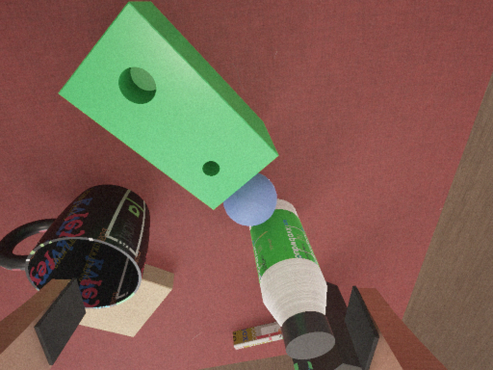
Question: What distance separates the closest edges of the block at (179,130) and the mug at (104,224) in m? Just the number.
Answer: 0.056

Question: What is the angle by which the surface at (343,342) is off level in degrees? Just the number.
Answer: 90

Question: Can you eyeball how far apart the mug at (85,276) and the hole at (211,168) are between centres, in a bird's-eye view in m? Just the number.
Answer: 0.113

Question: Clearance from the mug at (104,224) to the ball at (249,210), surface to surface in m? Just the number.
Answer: 0.062

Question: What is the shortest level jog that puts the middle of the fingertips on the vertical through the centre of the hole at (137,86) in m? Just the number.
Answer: 0.064

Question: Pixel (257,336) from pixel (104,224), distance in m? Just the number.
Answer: 0.253

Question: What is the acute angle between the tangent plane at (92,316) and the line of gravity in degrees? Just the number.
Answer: 90

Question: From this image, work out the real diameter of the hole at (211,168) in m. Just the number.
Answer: 0.010

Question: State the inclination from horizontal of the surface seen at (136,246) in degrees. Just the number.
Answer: 89

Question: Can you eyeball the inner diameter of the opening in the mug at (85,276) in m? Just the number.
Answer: 0.067

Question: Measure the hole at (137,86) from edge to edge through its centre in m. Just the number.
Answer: 0.018

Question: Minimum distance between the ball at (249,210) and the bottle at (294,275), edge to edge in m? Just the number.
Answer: 0.003

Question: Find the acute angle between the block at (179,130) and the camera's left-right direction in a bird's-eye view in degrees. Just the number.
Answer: 48

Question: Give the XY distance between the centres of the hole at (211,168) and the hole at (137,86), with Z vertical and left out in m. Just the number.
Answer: 0.058

